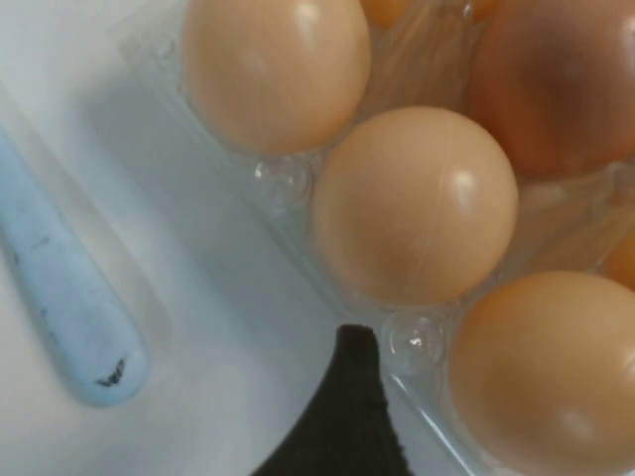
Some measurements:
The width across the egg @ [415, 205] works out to 44 mm.
